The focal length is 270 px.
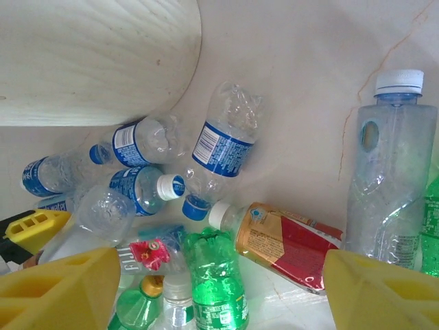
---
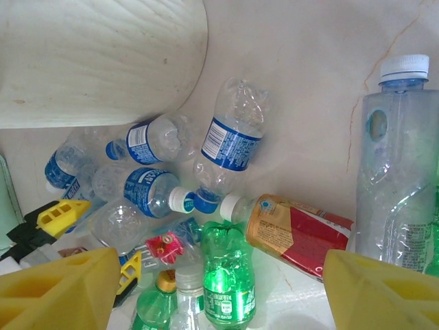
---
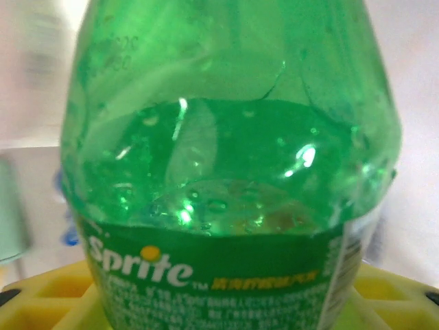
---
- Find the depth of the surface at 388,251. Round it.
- 28cm.
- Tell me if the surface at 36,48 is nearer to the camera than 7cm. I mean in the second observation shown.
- No.
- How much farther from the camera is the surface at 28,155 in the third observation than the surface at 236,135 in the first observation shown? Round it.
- 39cm.
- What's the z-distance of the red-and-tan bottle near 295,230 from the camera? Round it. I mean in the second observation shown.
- 24cm.
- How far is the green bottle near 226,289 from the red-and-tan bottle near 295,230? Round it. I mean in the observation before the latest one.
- 11cm.
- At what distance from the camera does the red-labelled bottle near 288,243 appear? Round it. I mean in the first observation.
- 24cm.
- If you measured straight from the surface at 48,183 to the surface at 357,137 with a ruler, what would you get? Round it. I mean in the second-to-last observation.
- 49cm.
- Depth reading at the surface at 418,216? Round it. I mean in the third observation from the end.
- 21cm.
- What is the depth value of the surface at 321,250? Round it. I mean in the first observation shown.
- 23cm.
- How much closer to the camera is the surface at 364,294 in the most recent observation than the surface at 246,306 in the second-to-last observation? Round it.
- 22cm.
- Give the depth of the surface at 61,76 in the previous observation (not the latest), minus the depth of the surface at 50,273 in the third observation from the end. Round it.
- 13cm.
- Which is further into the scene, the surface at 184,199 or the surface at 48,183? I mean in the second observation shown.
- The surface at 48,183.
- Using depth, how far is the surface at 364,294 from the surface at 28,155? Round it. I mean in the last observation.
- 77cm.
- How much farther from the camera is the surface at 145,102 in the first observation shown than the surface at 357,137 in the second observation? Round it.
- 4cm.
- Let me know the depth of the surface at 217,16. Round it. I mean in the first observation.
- 32cm.
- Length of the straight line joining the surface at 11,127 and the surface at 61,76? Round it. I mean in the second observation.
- 8cm.
